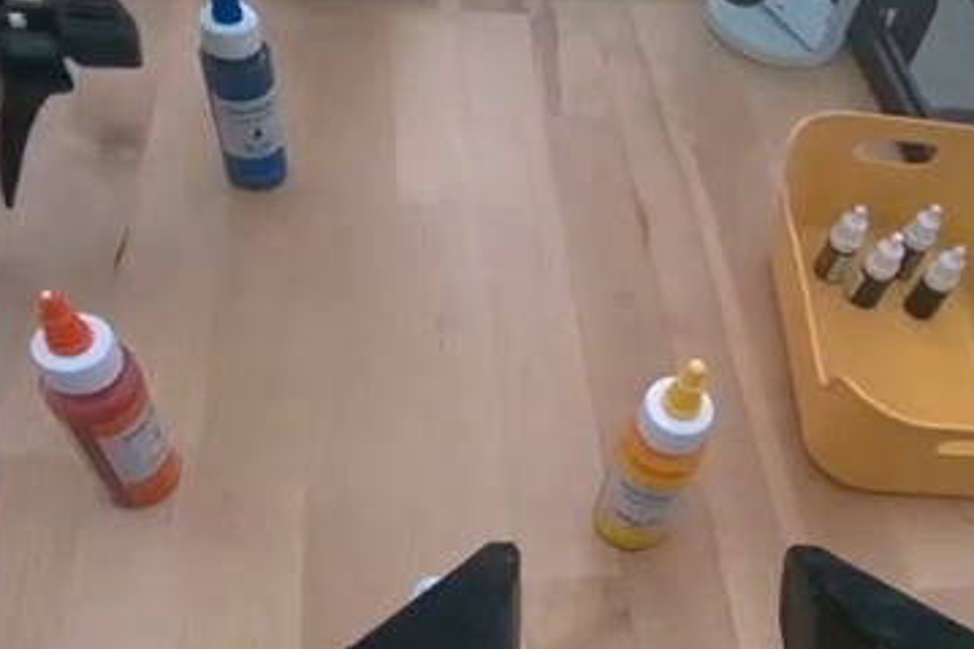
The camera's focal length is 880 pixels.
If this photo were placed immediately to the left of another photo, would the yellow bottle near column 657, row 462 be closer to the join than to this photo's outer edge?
yes
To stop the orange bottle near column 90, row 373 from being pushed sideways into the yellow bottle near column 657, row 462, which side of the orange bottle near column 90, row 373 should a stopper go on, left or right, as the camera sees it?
right
